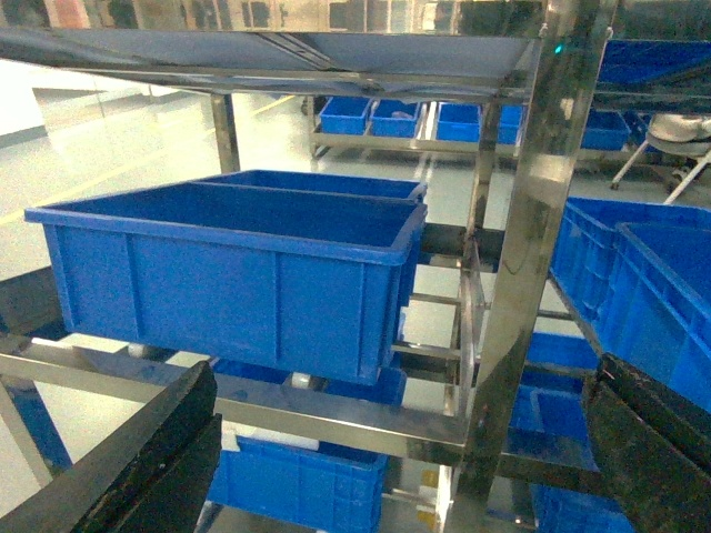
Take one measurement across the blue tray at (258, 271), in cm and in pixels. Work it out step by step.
True span ~ 44.5 cm
Edge pixels: (45, 236), (398, 295)
Apparent span = sqrt((398 - 45)**2 + (295 - 236)**2) = 358 px
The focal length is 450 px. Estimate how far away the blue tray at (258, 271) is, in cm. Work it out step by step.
Depth = focal length * true span / apparent span = 450 * 44.5 / 358 = 55.9 cm
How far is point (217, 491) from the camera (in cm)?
82.9
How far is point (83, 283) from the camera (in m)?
0.578
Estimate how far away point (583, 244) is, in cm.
80.7
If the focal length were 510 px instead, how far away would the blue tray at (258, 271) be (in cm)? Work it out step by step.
Depth = focal length * true span / apparent span = 510 * 44.5 / 358 = 63.4 cm
